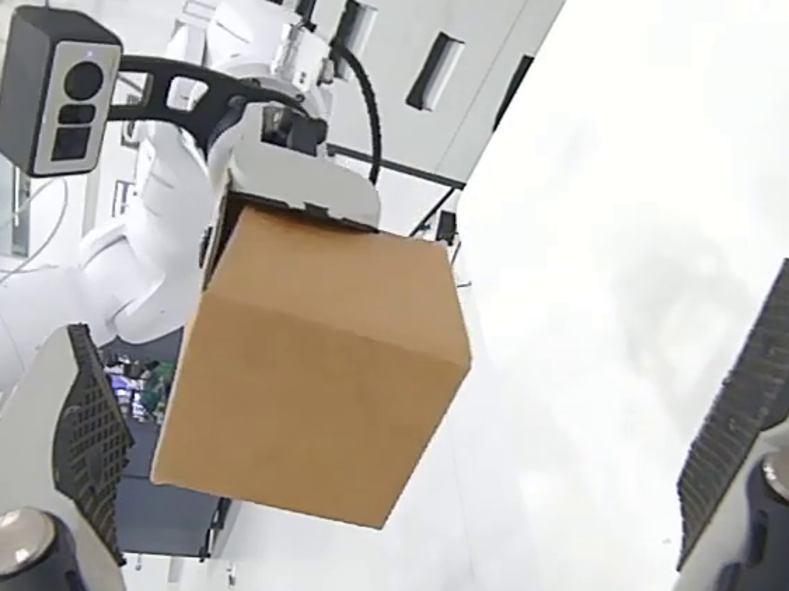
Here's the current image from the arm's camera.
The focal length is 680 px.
Side to side, the width of the carton is about 8.0 centimeters.
The camera is separated from the carton by 20.0 centimeters.
